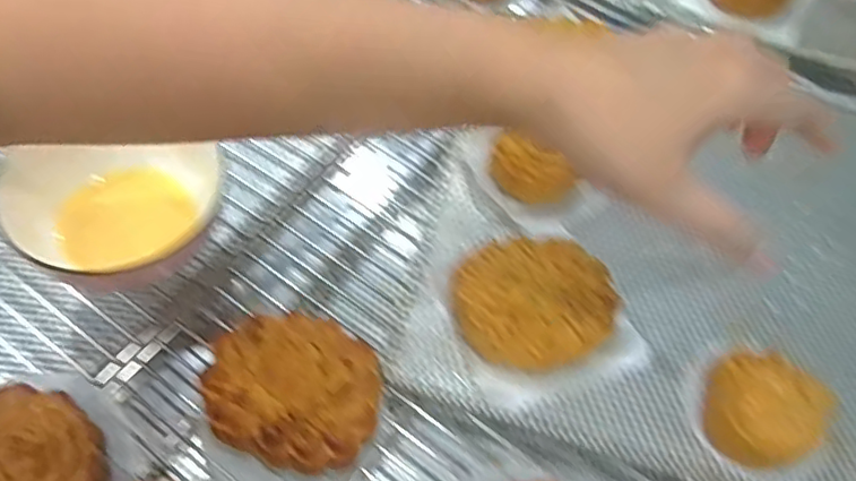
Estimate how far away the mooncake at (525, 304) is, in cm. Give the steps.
Opposite edges: (450, 304), (622, 304)
Real size ≈ 9.5 cm
Size in the image = 622 − 450 = 172 px
Focal length ≈ 650 px
Distance from the camera = focal length × real size ÷ size in the image = 650 × 9.5 ÷ 172 = 35.9 cm
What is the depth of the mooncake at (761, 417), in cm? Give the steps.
Opposite edges: (701, 409), (837, 409)
Real size ≈ 7.1 cm
Size in the image = 837 − 701 = 136 px
Distance from the camera = focal length × real size ÷ size in the image = 650 × 7.1 ÷ 136 = 33.9 cm
